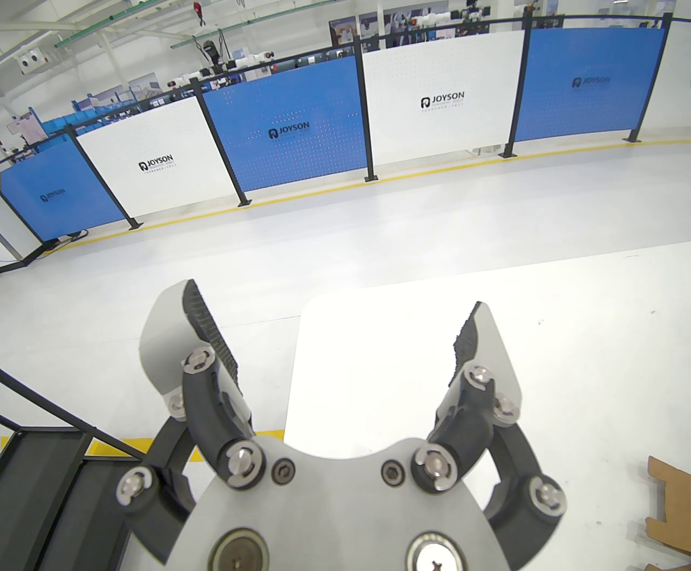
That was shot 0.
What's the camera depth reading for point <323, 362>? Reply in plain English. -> Point <323, 362> has a depth from the camera of 1.3 feet.
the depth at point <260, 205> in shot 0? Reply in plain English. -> Point <260, 205> in shot 0 sits 9.1 feet from the camera.
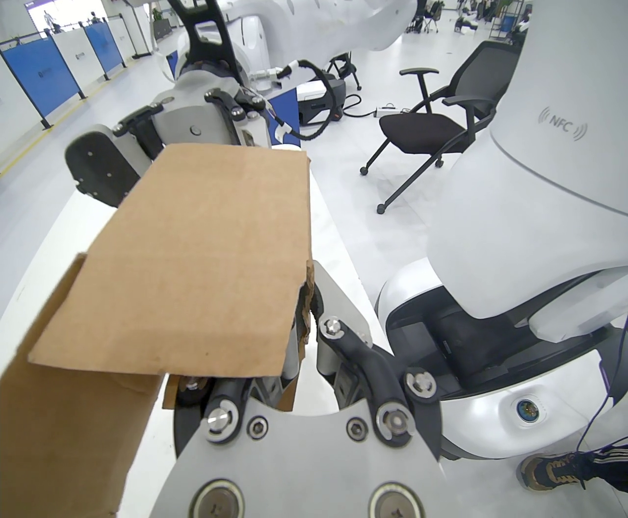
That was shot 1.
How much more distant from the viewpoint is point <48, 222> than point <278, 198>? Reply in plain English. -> The camera's distance to point <48, 222> is greater than its distance to point <278, 198> by 5.2 feet.
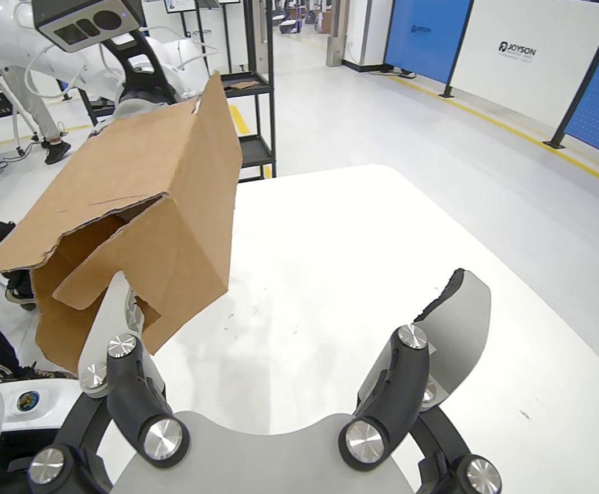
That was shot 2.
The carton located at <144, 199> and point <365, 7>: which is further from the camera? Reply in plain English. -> Ranking the carton located at <144, 199> and point <365, 7> by depth, the farther comes out as point <365, 7>.
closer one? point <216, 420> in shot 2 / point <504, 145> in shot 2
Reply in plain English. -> Weighing point <216, 420> in shot 2 against point <504, 145> in shot 2 for camera distance, the nearer is point <216, 420> in shot 2.
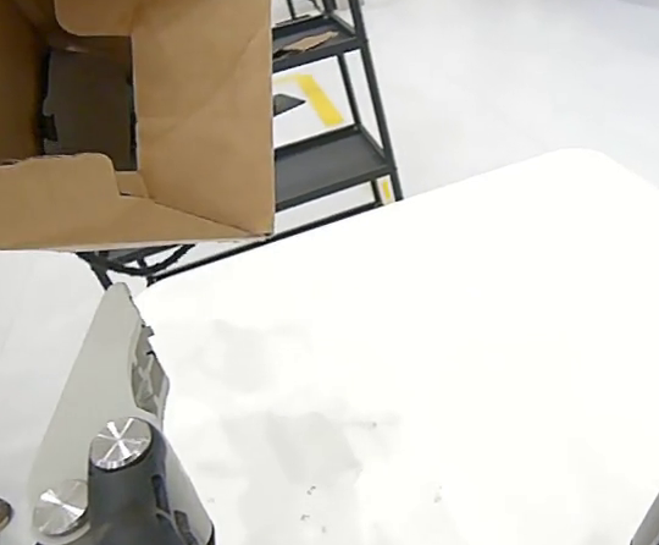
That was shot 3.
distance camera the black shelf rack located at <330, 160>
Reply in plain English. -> The black shelf rack located at <330, 160> is at a depth of 5.4 feet.
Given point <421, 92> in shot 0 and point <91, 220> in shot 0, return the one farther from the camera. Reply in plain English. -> Seen from the camera, of point <421, 92> in shot 0 and point <91, 220> in shot 0 the further one is point <91, 220> in shot 0.
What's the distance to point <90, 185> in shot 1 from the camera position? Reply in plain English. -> Relative to the camera, point <90, 185> in shot 1 sits at a depth of 0.5 feet.
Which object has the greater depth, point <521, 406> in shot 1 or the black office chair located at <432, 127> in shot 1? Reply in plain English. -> Between point <521, 406> in shot 1 and the black office chair located at <432, 127> in shot 1, the more distant from the lens is the black office chair located at <432, 127> in shot 1.
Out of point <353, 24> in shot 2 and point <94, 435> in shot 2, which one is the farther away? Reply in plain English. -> Of point <353, 24> in shot 2 and point <94, 435> in shot 2, the one sitting further away is point <353, 24> in shot 2.
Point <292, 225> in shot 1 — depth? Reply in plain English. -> The distance between the camera and point <292, 225> in shot 1 comes out to 0.3 feet.
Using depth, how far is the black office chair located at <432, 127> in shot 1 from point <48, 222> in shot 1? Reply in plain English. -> The distance from the black office chair located at <432, 127> in shot 1 to point <48, 222> in shot 1 is 9.1 feet.
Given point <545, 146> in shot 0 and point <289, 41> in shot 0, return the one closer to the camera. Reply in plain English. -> The nearer to the camera, of point <545, 146> in shot 0 and point <289, 41> in shot 0, is point <545, 146> in shot 0.
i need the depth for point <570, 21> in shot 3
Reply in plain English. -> Looking through the camera, point <570, 21> in shot 3 is about 10.9 feet away.
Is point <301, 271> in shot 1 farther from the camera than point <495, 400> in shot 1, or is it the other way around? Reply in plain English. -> Given point <301, 271> in shot 1 and point <495, 400> in shot 1, the farther one from the lens is point <495, 400> in shot 1.
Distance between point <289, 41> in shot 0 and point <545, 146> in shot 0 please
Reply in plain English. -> The straight-line distance between point <289, 41> in shot 0 and point <545, 146> in shot 0 is 13.6 feet.
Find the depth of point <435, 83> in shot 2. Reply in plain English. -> Seen from the camera, point <435, 83> in shot 2 lies at a depth of 12.8 feet.
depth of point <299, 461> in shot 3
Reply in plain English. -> The estimated depth of point <299, 461> in shot 3 from the camera is 1.5 feet.
